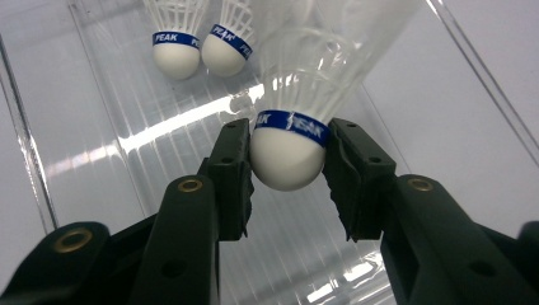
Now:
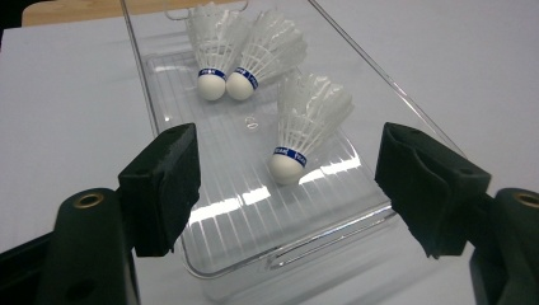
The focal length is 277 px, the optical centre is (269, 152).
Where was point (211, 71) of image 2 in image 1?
[172, 37]
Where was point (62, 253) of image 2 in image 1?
on the gripper
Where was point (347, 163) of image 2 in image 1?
hidden
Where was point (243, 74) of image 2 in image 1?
[226, 39]
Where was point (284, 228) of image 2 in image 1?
[293, 277]
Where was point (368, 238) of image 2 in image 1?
hidden
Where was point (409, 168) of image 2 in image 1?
on the gripper
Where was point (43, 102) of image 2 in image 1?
out of view
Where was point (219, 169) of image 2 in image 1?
hidden
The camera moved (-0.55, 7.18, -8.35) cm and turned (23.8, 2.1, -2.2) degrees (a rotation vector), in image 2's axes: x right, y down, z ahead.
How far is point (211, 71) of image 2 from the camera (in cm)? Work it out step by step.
In image 1: (172, 37)
Lens distortion: small
With the camera's turn undone = (172, 37) rotated by (-23.8, -2.1, 2.2) degrees = (171, 154)
Shift in y = 154 - 71 = 83 px
Pixels from centre = 154 - 152 = 2 px
Depth = (focal length * move down - pixels from centre * move ahead) / shift = (277 * 7.18 - 2 * (-8.35)) / 83 = (1988.86 - (-16.7)) / 83 = 2005.56 / 83 = 24.2 cm
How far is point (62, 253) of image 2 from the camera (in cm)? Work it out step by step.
In image 1: it moves with the camera, so can't triangulate
Depth ~ 5.6 cm
